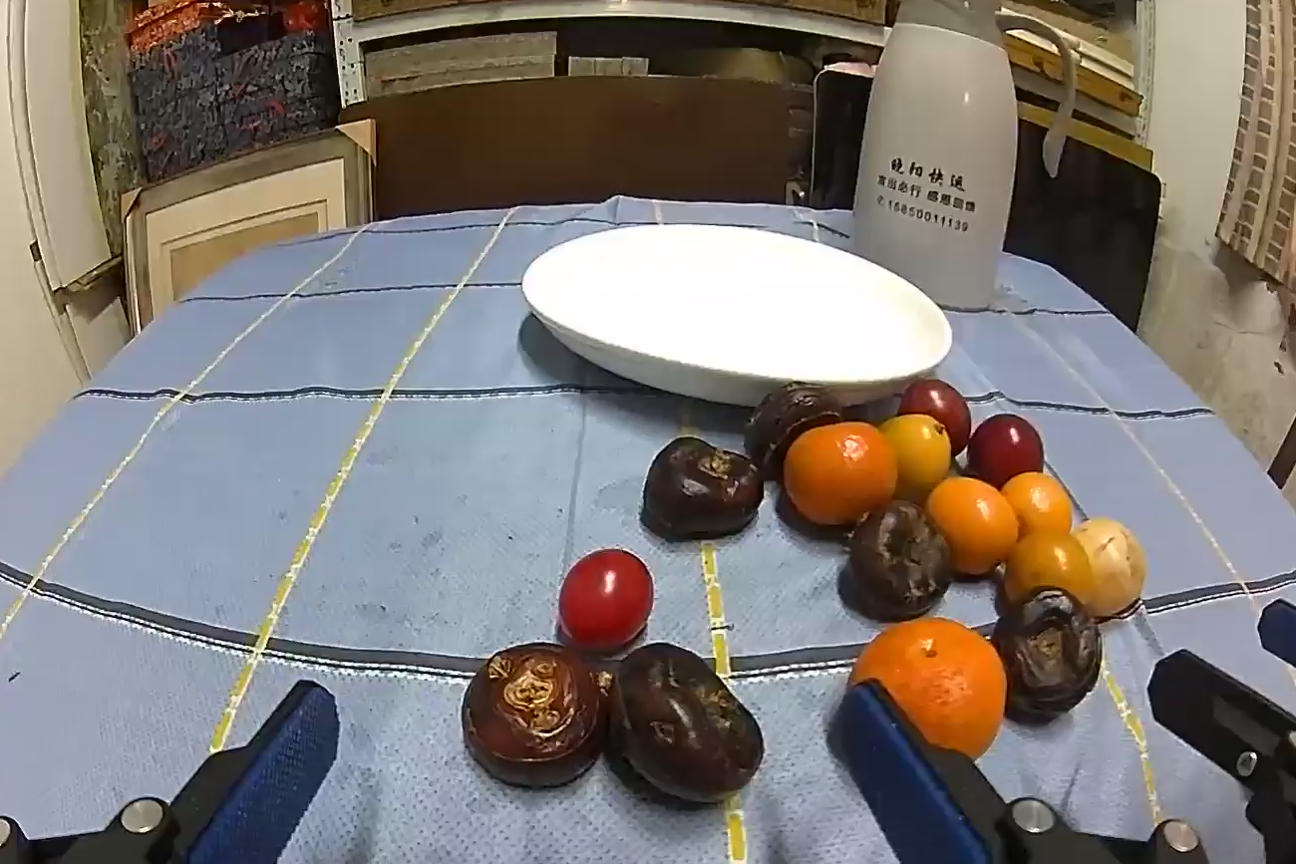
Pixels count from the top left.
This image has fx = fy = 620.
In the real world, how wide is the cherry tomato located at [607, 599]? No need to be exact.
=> 1 in
